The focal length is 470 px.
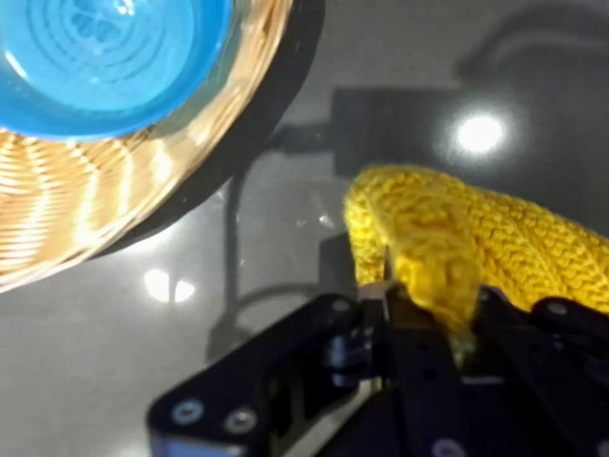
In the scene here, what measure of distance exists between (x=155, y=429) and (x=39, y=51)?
19.8cm

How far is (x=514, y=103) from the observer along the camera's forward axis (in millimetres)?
244

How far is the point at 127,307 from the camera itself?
0.24 metres

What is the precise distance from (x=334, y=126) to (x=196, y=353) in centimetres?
13.8

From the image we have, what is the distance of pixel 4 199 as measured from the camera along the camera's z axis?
228 millimetres

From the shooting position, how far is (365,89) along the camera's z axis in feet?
0.78

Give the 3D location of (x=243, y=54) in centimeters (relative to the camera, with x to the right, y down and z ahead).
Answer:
(-2.5, -7.1, 19.4)

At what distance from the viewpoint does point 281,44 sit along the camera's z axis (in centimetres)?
23.3

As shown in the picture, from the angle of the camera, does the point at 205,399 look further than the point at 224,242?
No

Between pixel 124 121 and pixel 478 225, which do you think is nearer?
pixel 478 225

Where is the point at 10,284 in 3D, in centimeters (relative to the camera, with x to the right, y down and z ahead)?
(-12.3, 2.4, 20.5)

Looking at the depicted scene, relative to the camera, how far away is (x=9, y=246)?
0.710 feet

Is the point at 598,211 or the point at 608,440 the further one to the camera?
the point at 598,211

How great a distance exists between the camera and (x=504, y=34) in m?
0.24

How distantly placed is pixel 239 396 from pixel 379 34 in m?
0.20

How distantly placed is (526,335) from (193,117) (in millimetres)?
168

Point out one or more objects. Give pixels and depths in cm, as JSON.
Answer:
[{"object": "wicker basket", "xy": [24, 216], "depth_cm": 22.4}]

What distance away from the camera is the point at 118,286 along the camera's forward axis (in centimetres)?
24.0
